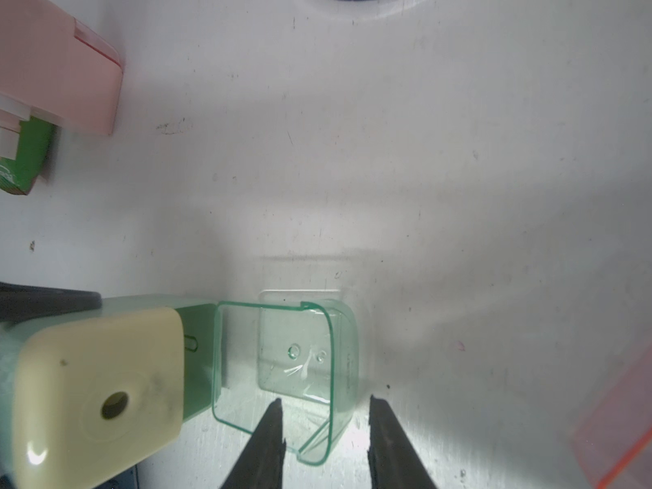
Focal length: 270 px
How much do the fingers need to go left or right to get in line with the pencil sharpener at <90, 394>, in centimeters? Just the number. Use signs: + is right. -8
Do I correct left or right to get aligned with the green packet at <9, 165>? left
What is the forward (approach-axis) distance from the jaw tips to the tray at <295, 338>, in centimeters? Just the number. 4
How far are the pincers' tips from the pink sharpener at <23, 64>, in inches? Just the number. 10
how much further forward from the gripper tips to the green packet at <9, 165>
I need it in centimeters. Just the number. 17
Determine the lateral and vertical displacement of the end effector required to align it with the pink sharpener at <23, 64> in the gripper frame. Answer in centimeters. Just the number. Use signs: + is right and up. -18, 11
